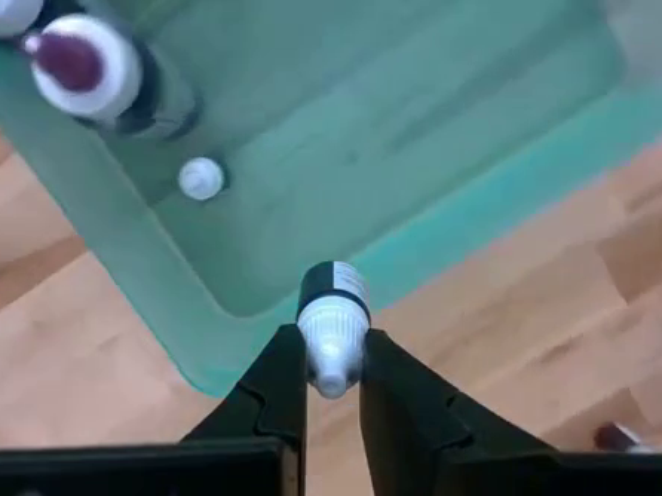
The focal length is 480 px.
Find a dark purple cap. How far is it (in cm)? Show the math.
Location: (66, 54)
Endpoints: (50, 75), (81, 37)
Apparent span = sqrt((81 - 50)**2 + (75 - 37)**2) = 49 px
Actual span ~ 1.4 cm
Distance = focal length * actual span / apparent span = 480 * 1.4 / 49 = 13.7 cm
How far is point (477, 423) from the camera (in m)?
0.064
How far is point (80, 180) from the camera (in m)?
0.204
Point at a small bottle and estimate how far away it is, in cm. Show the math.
Location: (112, 83)
Endpoints: (88, 120), (128, 39)
Apparent span = sqrt((128 - 88)**2 + (120 - 39)**2) = 90 px
Actual span ~ 2.7 cm
Distance = focal length * actual span / apparent span = 480 * 2.7 / 90 = 14.4 cm
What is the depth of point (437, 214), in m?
0.246
